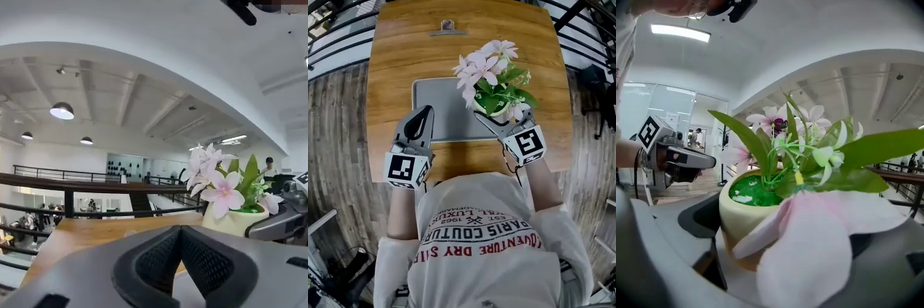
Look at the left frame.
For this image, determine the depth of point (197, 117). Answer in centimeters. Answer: 471 cm
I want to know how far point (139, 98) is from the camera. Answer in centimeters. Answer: 432 cm
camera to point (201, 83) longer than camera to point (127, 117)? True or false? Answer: false
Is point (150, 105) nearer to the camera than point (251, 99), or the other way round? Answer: point (251, 99)
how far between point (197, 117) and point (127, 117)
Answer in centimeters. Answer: 332 cm
